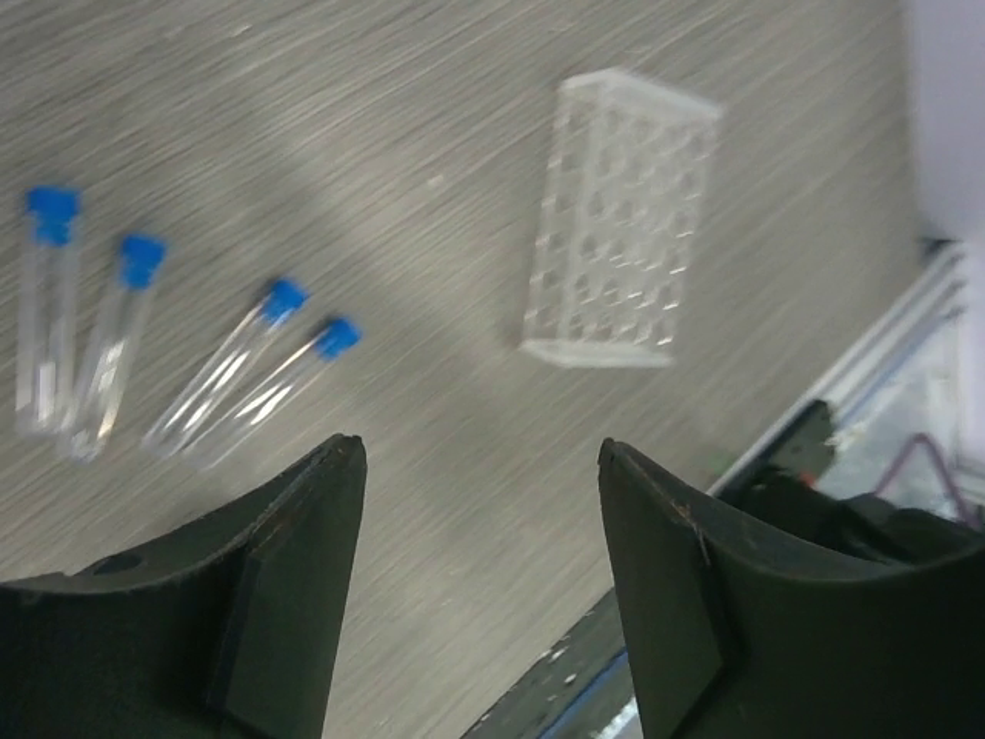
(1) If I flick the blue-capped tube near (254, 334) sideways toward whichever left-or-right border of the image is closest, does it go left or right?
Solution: left
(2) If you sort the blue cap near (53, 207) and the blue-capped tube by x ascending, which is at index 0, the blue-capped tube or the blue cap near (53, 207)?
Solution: the blue cap
